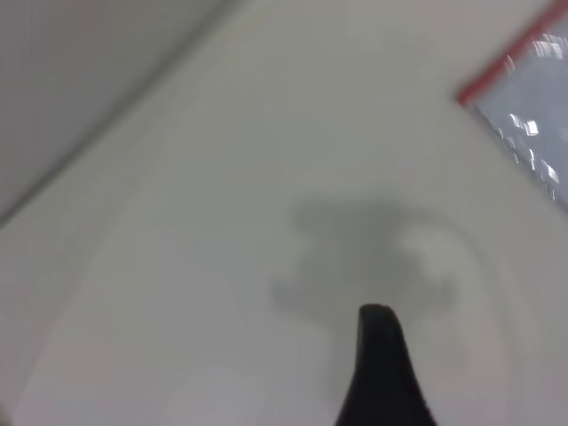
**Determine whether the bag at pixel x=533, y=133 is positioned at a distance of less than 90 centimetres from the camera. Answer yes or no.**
yes

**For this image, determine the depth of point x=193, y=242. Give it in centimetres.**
52.9

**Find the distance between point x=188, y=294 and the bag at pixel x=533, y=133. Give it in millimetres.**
349

